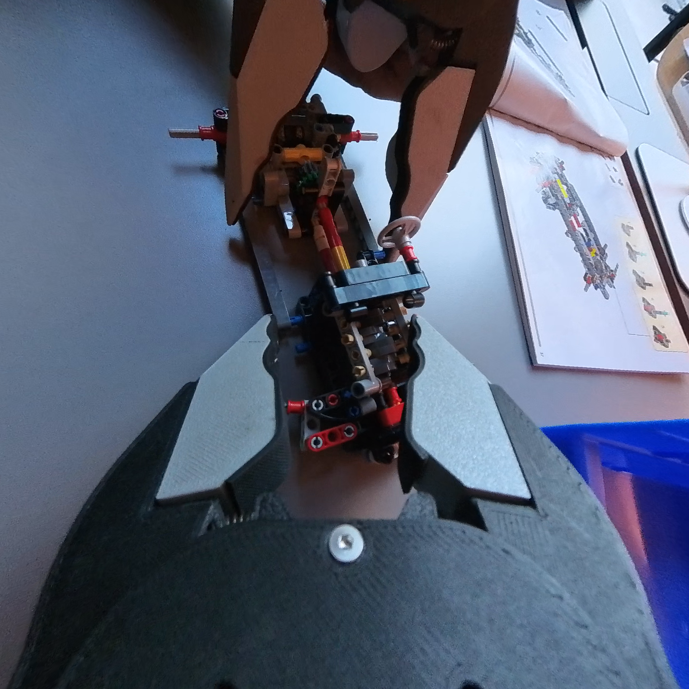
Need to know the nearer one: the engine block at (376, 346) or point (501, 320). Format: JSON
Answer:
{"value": "engine block at (376, 346)"}
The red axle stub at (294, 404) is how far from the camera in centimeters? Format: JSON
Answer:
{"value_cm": 13.6}
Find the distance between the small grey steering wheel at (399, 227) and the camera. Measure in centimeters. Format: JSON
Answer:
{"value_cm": 14.9}
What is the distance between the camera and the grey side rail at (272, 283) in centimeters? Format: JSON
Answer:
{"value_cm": 16.4}
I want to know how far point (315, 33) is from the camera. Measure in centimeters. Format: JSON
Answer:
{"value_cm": 11.2}
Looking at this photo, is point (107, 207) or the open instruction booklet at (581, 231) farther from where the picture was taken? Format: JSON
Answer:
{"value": "open instruction booklet at (581, 231)"}
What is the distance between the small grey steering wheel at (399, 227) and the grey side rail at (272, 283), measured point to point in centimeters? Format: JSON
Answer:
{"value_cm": 7.5}
